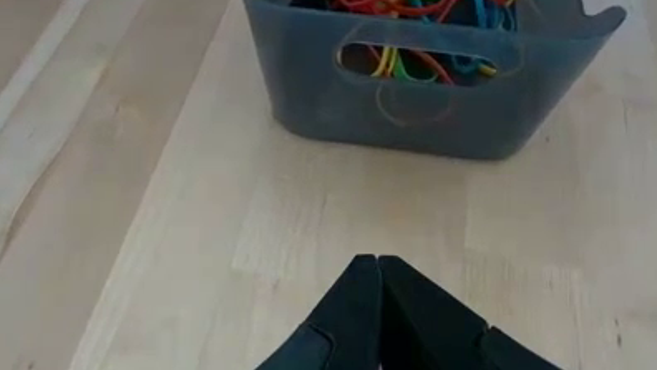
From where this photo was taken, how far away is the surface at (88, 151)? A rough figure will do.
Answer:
10 inches
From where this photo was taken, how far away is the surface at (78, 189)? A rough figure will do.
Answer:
9 inches
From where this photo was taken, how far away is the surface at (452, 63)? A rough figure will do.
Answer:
8 inches
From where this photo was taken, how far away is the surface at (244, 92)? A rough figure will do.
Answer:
11 inches
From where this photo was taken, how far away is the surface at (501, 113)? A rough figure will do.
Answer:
8 inches
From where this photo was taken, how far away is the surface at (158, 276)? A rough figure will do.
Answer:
8 inches
